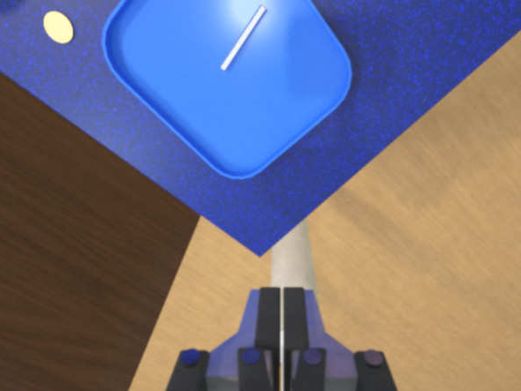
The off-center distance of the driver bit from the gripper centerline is 0.04 m left.
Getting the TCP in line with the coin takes 0.21 m left and 0.10 m up.
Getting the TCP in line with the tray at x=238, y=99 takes 0.04 m left and 0.04 m up.
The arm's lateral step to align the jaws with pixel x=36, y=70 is 0.24 m left.
